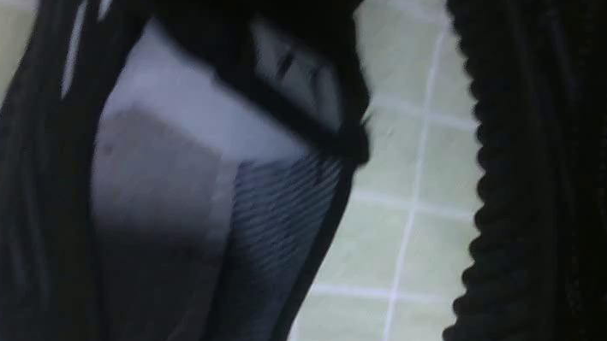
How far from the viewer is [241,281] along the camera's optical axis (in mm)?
245

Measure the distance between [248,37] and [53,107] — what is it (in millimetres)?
56

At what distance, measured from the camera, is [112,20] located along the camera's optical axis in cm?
18.9

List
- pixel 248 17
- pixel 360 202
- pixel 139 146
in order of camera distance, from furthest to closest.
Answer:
pixel 360 202 > pixel 139 146 > pixel 248 17

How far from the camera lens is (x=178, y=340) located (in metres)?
0.250

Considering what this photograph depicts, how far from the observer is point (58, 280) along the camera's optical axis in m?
0.192

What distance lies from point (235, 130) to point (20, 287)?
7.8cm

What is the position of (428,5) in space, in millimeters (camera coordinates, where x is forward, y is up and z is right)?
(330, 70, 53)

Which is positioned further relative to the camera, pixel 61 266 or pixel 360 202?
pixel 360 202

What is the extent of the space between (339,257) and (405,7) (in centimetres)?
10.8

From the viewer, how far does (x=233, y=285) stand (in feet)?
0.813

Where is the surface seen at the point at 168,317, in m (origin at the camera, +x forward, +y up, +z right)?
(0.250, -0.048, -0.044)

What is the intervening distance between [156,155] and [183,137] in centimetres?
1.1

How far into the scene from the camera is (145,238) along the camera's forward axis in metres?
0.246

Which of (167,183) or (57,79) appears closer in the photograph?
(57,79)

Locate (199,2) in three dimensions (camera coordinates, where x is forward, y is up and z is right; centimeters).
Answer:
(17.7, 3.7, -2.3)

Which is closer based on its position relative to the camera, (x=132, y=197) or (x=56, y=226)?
(x=56, y=226)

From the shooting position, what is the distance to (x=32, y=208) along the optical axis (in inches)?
7.80

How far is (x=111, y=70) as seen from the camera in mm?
191

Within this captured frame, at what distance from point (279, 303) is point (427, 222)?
12.7 centimetres

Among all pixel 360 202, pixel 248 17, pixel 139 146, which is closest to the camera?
pixel 248 17

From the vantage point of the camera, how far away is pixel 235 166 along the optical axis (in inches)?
10.09

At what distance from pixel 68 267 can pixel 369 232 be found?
0.508 feet
